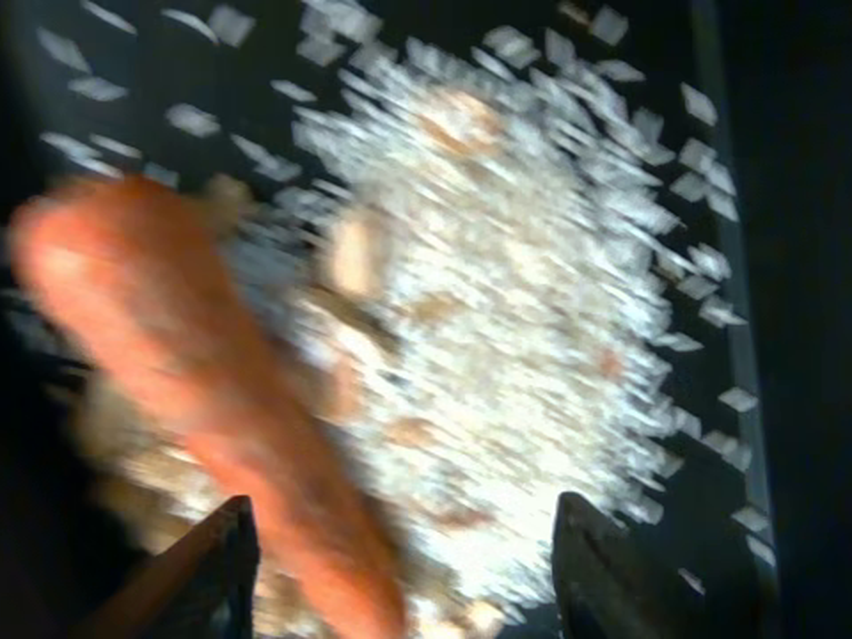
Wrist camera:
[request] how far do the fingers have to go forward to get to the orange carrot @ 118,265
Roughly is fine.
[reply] ~2 centimetres
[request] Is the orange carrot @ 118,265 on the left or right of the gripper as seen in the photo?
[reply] left
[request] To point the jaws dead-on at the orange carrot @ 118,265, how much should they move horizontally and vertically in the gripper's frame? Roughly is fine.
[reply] 5 centimetres to the left / 4 centimetres up
